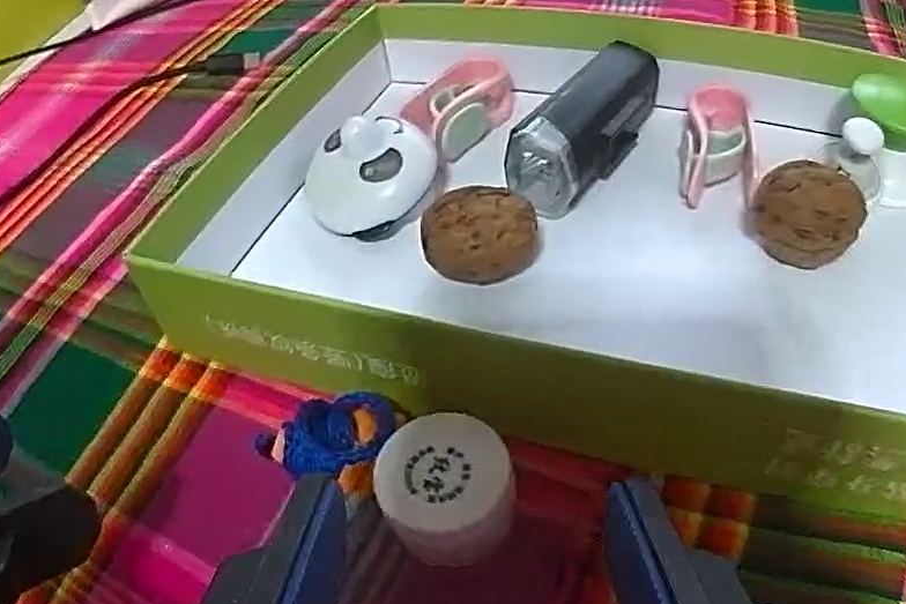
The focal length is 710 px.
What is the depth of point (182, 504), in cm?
15.3
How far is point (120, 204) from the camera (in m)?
0.243
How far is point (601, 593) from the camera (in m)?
0.129
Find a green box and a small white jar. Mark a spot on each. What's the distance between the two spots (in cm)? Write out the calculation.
Green box: pixel (589, 388), depth ≈ 12.9 cm
Small white jar: pixel (445, 489), depth ≈ 12.9 cm
Offset across the image ≈ 3.2 cm
Depth offset = 12.9 - 12.9 = 0.0 cm
Distance = √(offset across the image² + depth offset²) = √(3.2² + 0.0²) = 3.2 cm
